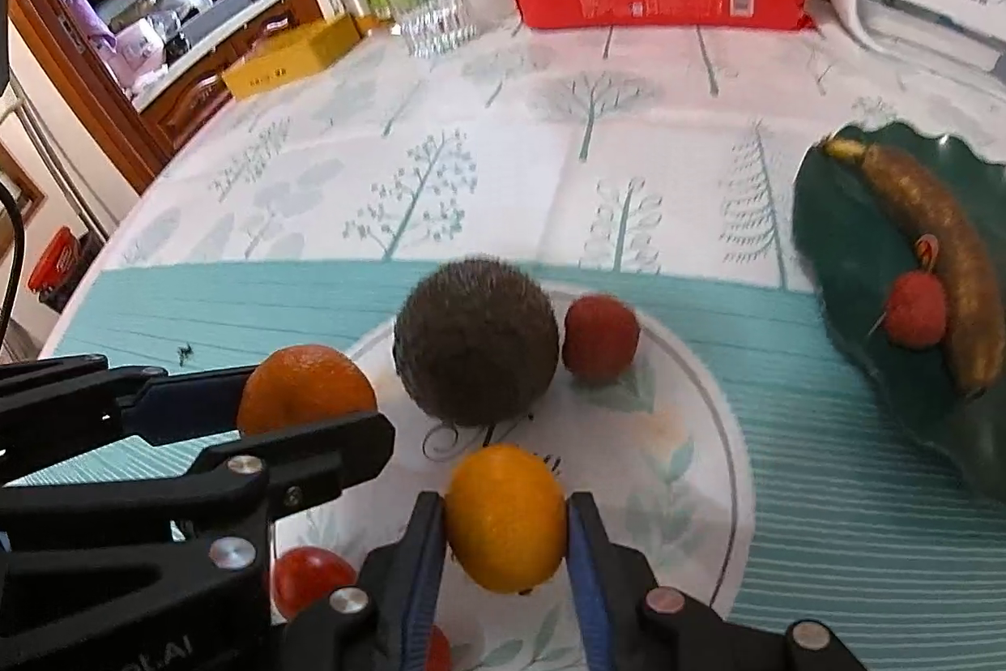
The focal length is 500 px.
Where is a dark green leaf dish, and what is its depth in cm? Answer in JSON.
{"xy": [859, 274], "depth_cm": 17.6}
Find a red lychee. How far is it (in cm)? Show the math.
Location: (600, 339)
Edges: (598, 385), (604, 294)
Apparent size = √((604 − 598)² + (385 − 294)²) = 91 px
Real size ≈ 3.5 cm
Distance from the camera = focal length × real size / apparent size = 500 × 3.5 / 91 = 19.2 cm
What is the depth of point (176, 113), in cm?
106.2
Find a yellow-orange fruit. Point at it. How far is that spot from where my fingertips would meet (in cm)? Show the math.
Where the fingertips would meet: at (508, 513), depth ≈ 12.9 cm
Yellow-orange fruit: at (507, 517), depth ≈ 10.5 cm
Forward = object depth − fingertip depth = 10.5 − 12.9 = -2.4 cm
Right of the fingertips ≈ 0.0 cm
Down from the fingertips ≈ -0.6 cm
Straight-line distance = √(forward² + right² + down²) = √((-2.4)² + 0.0² + (-0.6)²) = 2.5 cm
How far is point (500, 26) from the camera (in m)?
0.43
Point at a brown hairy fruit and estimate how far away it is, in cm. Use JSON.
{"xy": [475, 351], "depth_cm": 15.7}
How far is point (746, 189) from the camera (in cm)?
23.3
